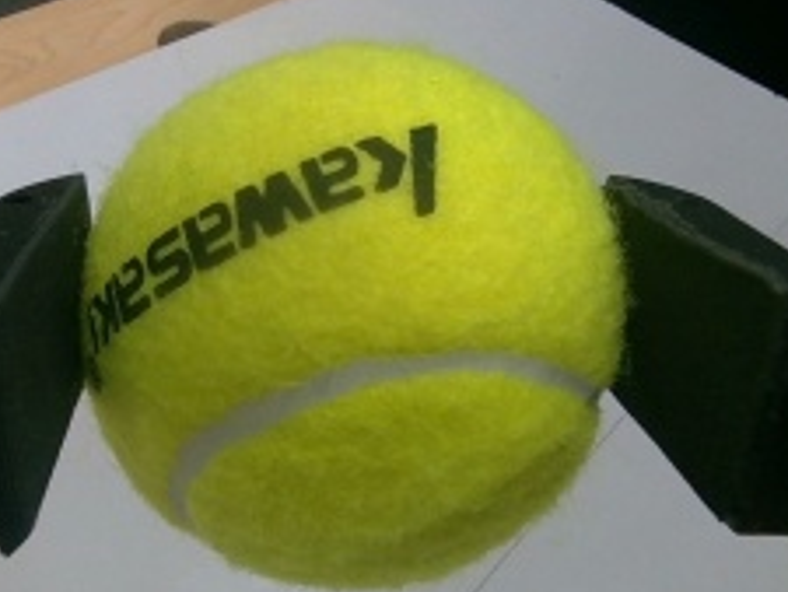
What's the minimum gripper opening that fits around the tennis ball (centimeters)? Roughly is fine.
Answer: About 7 centimetres.
